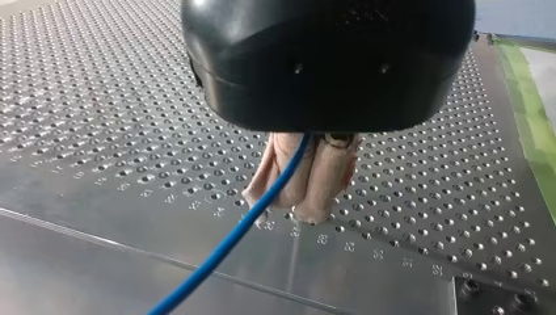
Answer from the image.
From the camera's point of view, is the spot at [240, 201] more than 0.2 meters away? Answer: yes
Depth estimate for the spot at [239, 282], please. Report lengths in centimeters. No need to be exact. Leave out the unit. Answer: 25
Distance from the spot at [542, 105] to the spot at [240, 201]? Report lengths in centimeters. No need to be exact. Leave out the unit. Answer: 43
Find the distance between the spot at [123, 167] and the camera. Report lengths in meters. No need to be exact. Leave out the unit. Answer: 0.33
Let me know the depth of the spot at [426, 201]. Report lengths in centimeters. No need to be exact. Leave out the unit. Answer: 33
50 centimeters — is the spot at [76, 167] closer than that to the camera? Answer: yes
